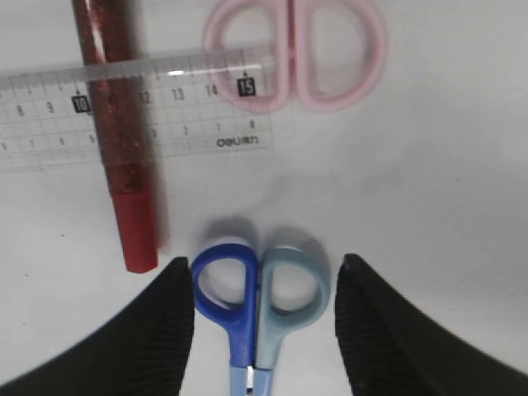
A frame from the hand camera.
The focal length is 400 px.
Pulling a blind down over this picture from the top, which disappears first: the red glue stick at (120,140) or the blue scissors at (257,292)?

the red glue stick

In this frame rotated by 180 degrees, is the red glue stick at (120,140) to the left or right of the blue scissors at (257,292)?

right

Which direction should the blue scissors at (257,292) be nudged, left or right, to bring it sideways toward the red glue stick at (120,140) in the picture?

left

